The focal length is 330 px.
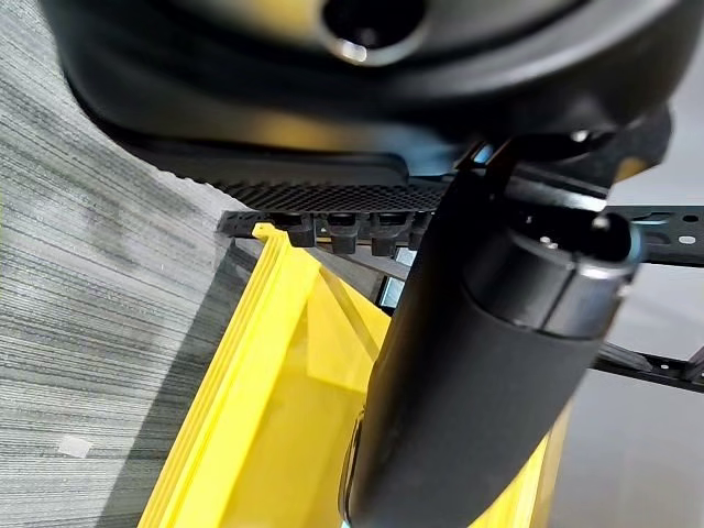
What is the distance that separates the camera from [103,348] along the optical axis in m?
0.533

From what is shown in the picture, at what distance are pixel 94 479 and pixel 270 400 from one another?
12.45 inches

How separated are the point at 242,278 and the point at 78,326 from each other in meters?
0.270

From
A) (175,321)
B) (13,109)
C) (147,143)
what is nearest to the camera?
(147,143)

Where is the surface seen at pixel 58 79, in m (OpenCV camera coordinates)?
(-0.425, -0.273, 0.452)

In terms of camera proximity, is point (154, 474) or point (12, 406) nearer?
point (12, 406)

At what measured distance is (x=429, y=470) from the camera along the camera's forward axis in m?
0.075

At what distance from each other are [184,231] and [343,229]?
0.583 metres

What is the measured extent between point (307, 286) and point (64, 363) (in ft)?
1.231

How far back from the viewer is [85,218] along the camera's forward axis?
493mm

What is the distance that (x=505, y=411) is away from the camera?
2.49 inches

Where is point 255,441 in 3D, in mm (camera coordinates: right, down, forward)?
(-176, 258, 527)

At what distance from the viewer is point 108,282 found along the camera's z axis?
1.722 feet

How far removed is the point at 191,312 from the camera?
2.056ft

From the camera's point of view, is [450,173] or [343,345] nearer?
[450,173]

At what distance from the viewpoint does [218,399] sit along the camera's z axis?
47.4cm

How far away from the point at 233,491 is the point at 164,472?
104 millimetres

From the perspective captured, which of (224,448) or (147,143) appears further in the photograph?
(224,448)

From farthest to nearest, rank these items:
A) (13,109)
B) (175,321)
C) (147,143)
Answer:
(175,321) → (13,109) → (147,143)

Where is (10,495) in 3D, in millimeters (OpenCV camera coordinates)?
(-514, 314, 463)

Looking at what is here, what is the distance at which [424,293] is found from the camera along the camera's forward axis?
0.065 m

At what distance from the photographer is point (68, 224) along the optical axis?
1.579 ft

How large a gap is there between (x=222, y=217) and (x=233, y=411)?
361 mm
